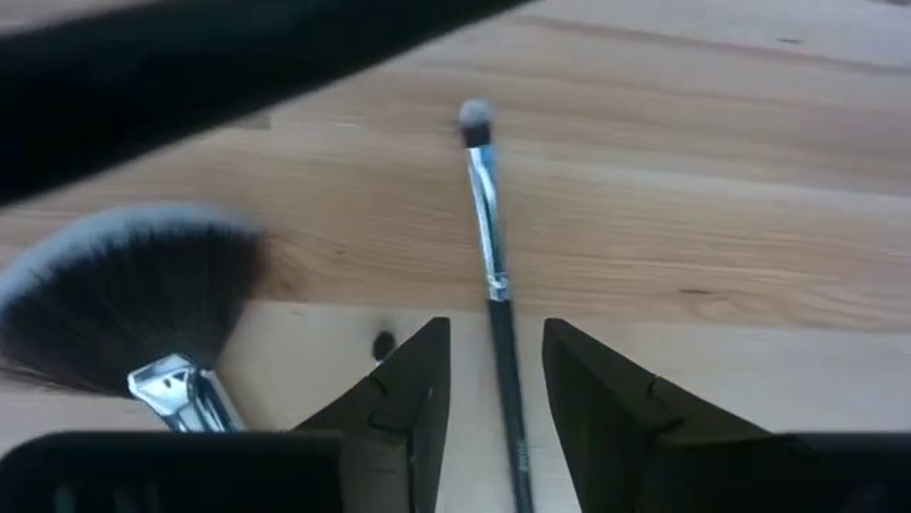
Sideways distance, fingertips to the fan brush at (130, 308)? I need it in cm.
9.4 centimeters to the left

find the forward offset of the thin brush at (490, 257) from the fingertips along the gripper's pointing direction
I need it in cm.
~2.3 centimeters

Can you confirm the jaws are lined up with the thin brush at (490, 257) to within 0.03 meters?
yes

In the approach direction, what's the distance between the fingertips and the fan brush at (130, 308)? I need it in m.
~0.009 meters

